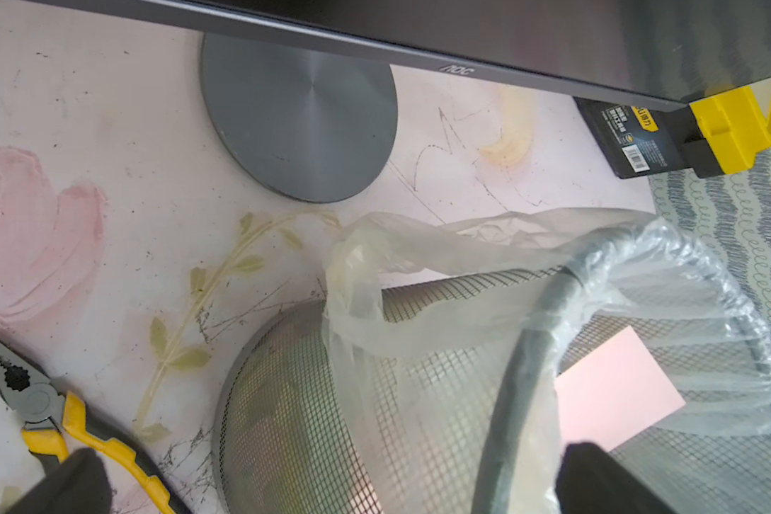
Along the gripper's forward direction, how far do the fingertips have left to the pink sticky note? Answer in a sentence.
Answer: Counting only the direction the gripper points, the pink sticky note is ahead of the jaw tips by 4.8 inches.
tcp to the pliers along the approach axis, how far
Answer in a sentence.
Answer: Only counting the approach direction, the pliers are forward of the fingertip plane by 5.3 inches.
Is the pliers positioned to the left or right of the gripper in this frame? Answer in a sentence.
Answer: For alignment with the pliers, the direction of travel is left.
